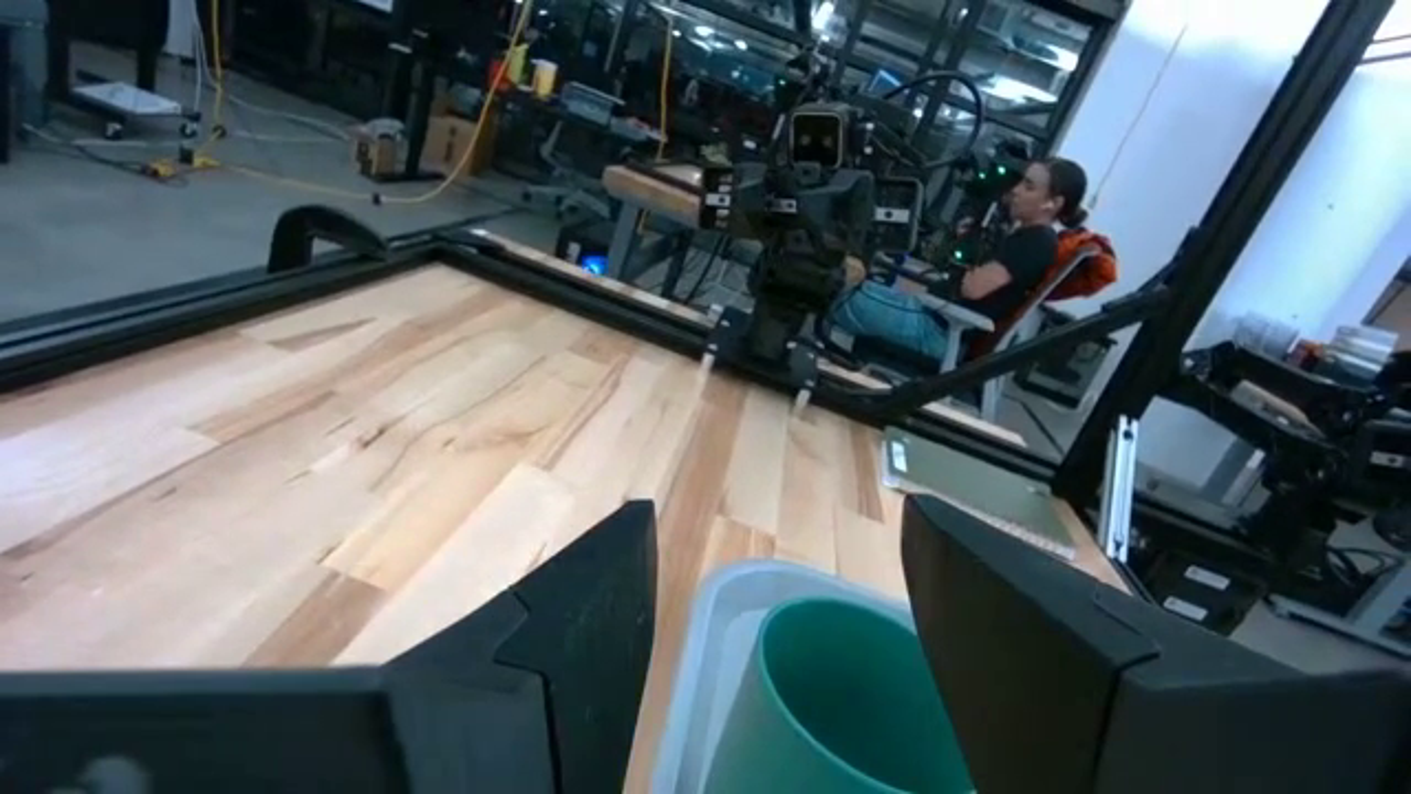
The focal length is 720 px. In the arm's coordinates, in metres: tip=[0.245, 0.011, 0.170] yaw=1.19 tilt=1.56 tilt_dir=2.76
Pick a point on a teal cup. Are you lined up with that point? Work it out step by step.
Teal cup: pixel (841, 728)
Spot straight below the gripper: below the image
Gap right in the image ≈ 0.084 m
Gap up in the image ≈ 0.103 m
Image right, in the arm's axes = (cos(yaw), sin(yaw)) = (cos(1.19), sin(1.19)) = (0.372, 0.928)
Image up, in the arm's axes = (-sin(yaw), cos(yaw)) = (-0.928, 0.372)
Move = gap right × image right + gap up × image up = 0.084 × (0.372, 0.928) + 0.103 × (-0.928, 0.372) = (-0.064, 0.116) m
New position = tip + move = (0.245, 0.011) + (-0.064, 0.116) = (0.181, 0.127) m
Length of the move = √((-0.064)² + 0.116²) = 0.132 m
Lined up (within 0.02 m)? 0.132 ≥ 0.02, so no
